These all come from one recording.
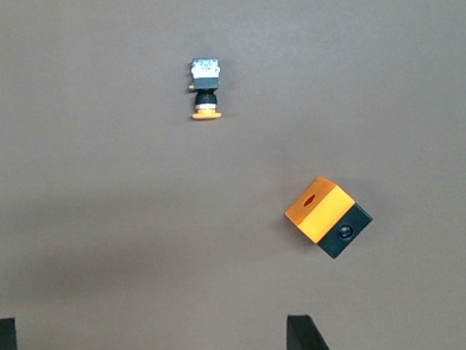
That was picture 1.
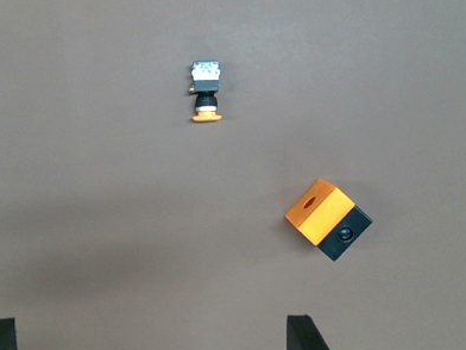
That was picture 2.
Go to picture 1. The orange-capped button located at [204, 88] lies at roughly 59.5 centimeters from the camera.
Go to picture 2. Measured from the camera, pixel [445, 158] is 67.2 centimeters away.
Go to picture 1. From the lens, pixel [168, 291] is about 65.8 centimeters away.
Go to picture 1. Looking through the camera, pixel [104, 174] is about 62.2 centimeters away.
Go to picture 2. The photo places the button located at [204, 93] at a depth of 59.9 centimeters.
